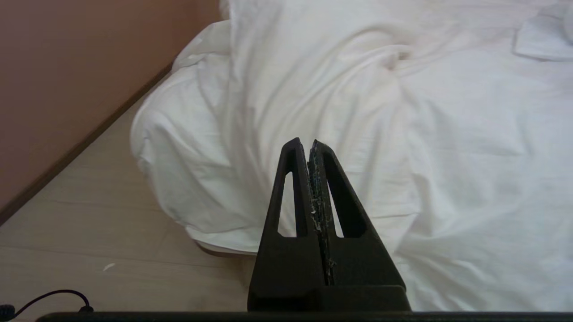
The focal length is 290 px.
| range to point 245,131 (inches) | 16 |
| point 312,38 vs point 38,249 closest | point 312,38 |
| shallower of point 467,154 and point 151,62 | point 467,154 |
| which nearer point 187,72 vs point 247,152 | point 247,152 |
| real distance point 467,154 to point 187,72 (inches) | 20 |
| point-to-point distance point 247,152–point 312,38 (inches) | 7 |
